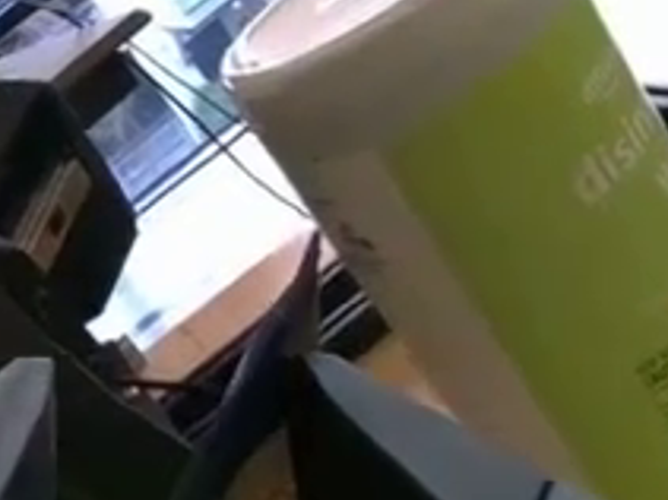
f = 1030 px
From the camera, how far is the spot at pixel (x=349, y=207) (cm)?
Estimated at 31.2 cm.

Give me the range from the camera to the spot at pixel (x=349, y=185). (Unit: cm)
It's 30.5 cm away.

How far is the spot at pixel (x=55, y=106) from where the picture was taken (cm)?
About 20.8 cm from the camera.

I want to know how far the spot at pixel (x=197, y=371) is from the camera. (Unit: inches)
23.7 in.

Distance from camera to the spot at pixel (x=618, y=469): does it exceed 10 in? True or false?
true

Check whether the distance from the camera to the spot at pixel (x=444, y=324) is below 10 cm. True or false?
false

